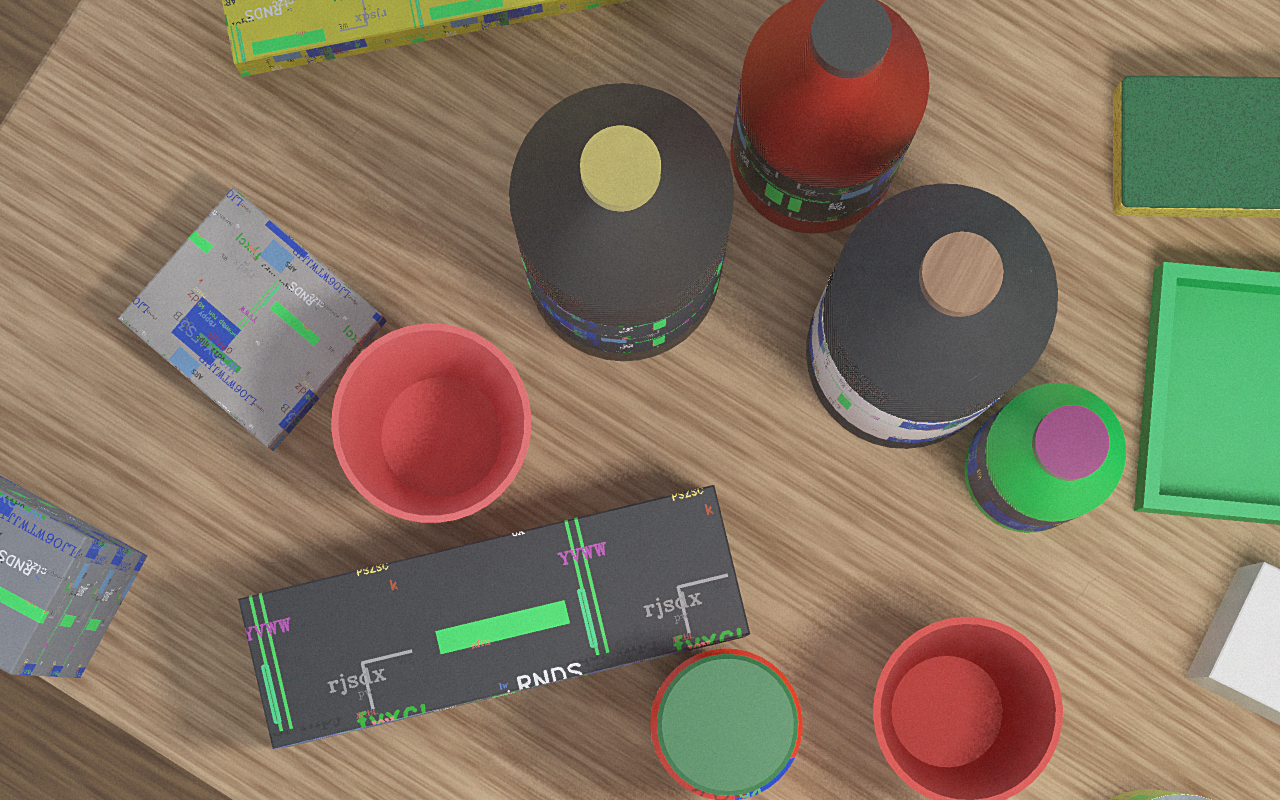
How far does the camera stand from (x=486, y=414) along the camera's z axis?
168.9cm

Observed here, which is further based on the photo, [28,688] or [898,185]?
[28,688]

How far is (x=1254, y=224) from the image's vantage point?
1.70m

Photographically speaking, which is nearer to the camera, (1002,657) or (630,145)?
(630,145)

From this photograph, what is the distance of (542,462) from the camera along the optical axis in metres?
1.69

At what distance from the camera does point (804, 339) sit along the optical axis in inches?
66.76

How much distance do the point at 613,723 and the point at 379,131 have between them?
0.29 metres

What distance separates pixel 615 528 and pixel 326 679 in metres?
0.14

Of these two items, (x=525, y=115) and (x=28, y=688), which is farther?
(x=28, y=688)

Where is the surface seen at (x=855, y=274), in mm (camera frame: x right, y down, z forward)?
(83, -48, 1450)

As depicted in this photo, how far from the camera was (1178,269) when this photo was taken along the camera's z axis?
1666 millimetres

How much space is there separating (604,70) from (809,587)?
252mm

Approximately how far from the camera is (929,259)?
138.6 cm

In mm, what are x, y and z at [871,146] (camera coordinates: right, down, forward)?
(92, -101, 1500)

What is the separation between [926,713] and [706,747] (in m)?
0.17

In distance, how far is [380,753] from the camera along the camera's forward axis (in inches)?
66.15

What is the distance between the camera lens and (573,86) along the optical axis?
5.594 feet

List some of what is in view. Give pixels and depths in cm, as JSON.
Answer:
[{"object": "bottle", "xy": [622, 219], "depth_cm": 141.4}]
